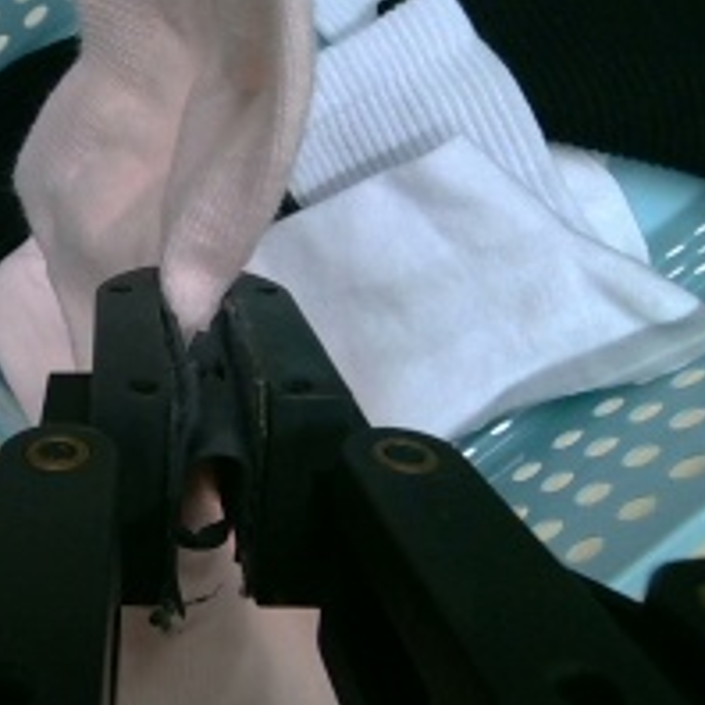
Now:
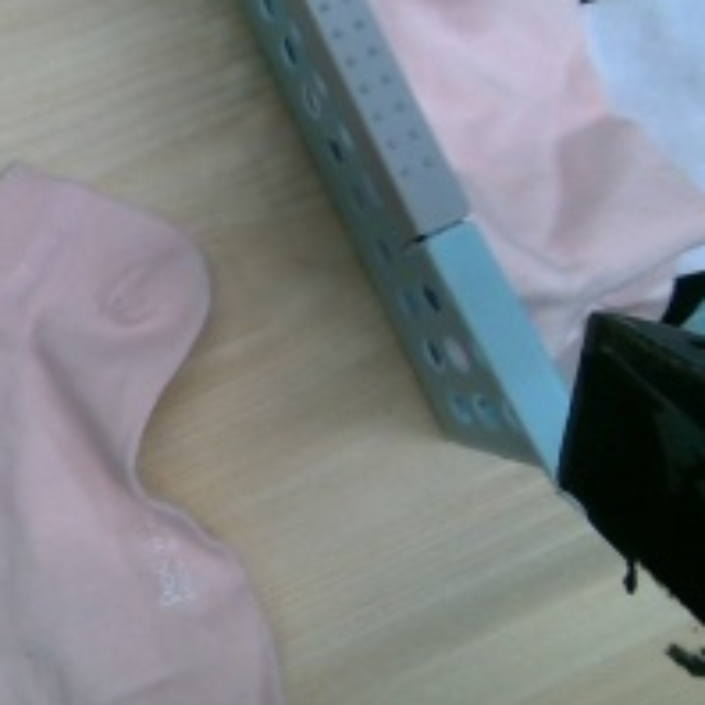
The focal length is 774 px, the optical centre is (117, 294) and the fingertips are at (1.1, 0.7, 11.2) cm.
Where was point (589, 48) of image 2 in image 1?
[264, 275]
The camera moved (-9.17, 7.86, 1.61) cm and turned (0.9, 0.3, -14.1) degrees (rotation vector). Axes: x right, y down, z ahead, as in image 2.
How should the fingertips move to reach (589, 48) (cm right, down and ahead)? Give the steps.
Same point in image 1: (264, 275)
Lens distortion: small
With the camera's turn undone = (264, 275) rotated by (-0.9, -0.3, 14.1) degrees = (259, 323)
Shift in x = 259 − 589 = -330 px
Pixels from centre = 259 − 117 = 142 px
Depth = (focal length × move right − pixels from centre × move ahead) ÷ shift = (774 × (-9.17) − 142 × 1.61) ÷ (-330) = (-7097.58 − 228.62) ÷ (-330) = -7326.2 ÷ (-330) = 22.2 cm
Right of the camera ≈ 13.7 cm
Down from the camera ≈ -7.1 cm
Offset = (right, down, depth) − fingertips = (13.7, -7.1, 22.2) − (1.1, 0.7, 11.2) = (12.6, -7.8, 11.0) cm
If I closed now, would that point be between the fingertips? no
